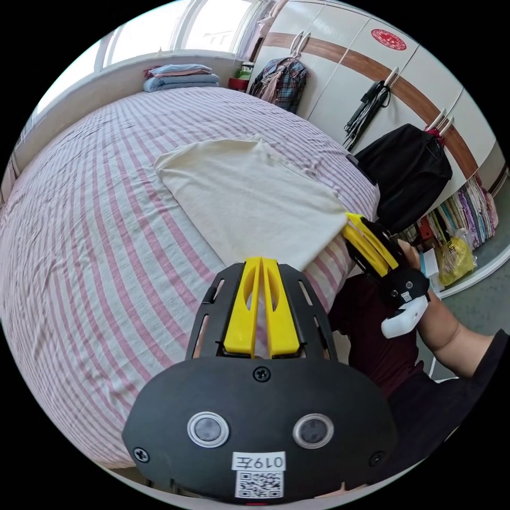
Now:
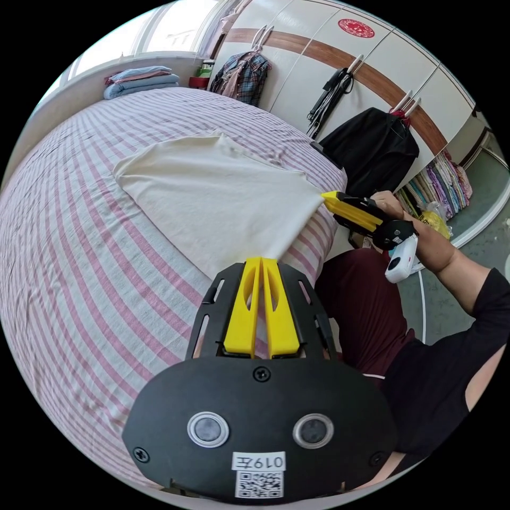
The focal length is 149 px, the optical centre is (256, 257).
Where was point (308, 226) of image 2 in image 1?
[336, 239]
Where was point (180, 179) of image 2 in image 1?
[219, 180]
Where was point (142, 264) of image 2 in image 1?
[175, 254]
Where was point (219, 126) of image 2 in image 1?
[258, 131]
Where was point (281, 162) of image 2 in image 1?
[316, 173]
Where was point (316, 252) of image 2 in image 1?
[340, 266]
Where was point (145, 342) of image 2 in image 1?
[166, 326]
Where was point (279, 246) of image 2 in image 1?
[305, 256]
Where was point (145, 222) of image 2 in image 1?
[182, 216]
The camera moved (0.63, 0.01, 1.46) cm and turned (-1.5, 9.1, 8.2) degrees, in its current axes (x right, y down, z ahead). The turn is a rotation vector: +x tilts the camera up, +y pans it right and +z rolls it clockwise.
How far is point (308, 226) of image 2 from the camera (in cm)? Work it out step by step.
Match in image 1: (336, 239)
Lens distortion: too large to triangulate
Estimated depth ≈ 35.6 cm
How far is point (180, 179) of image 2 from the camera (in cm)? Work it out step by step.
Match in image 1: (219, 180)
Lens distortion: too large to triangulate
Estimated depth ≈ 27.7 cm
